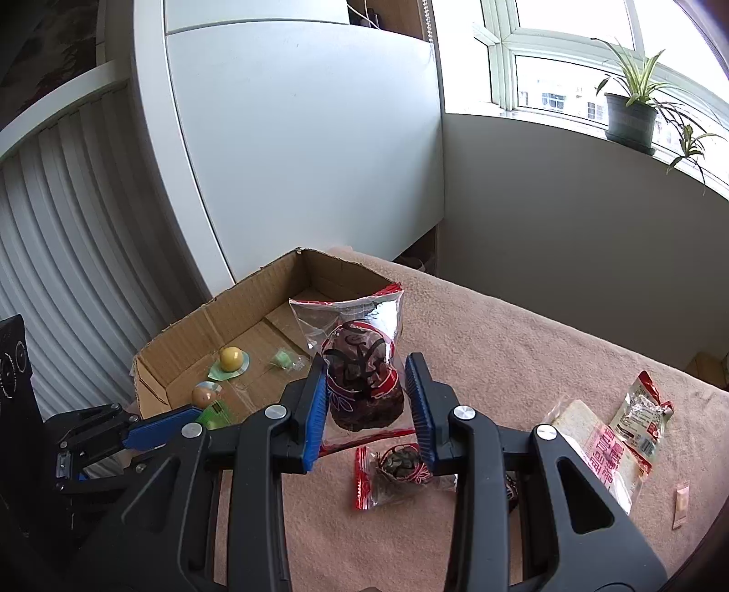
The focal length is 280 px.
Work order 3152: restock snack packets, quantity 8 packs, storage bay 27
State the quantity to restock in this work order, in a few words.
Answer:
8 packs
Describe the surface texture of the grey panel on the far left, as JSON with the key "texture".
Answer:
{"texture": "ridged"}
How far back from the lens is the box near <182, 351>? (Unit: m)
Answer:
0.266
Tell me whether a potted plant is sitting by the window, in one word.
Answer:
Yes
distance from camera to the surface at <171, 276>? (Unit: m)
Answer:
0.387
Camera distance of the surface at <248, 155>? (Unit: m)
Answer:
0.310
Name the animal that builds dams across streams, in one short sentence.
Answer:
Beavers build dams across streams.
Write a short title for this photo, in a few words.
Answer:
Gripper holding a clear packet
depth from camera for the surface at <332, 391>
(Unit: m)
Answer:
0.105
